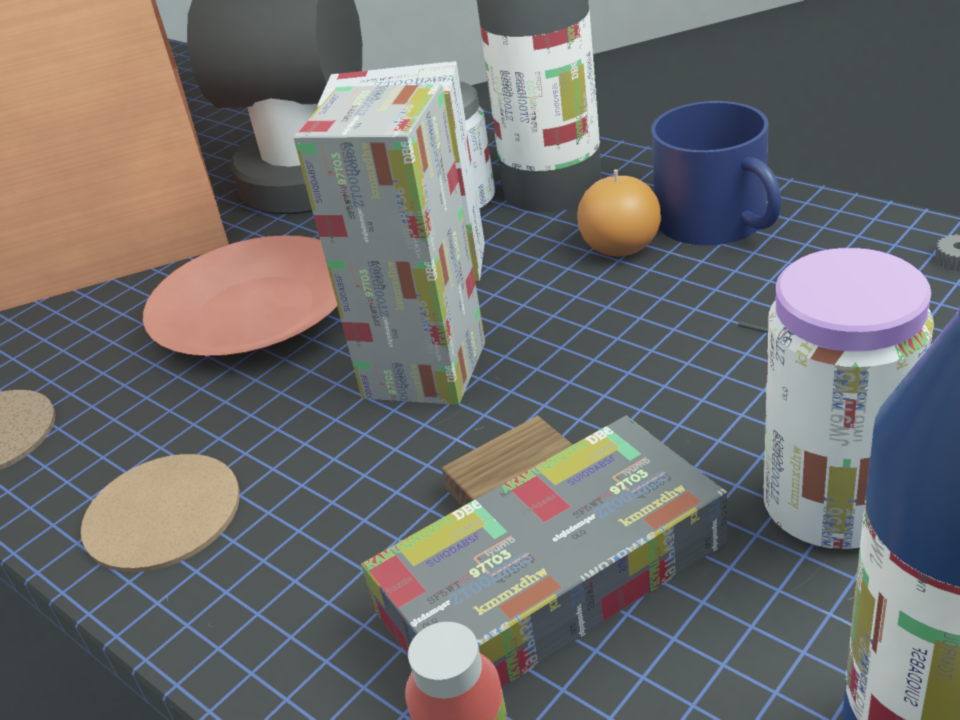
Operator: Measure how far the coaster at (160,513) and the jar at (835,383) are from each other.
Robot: 41.4 cm
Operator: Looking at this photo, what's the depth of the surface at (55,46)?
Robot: 81.3 cm
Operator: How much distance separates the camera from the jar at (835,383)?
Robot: 51.1 cm
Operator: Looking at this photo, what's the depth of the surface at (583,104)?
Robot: 87.3 cm
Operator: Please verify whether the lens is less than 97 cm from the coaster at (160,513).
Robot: yes
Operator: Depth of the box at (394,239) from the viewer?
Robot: 65.5 cm
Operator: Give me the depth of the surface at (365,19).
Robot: 305.0 cm
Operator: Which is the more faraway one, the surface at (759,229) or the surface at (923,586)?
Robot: the surface at (759,229)
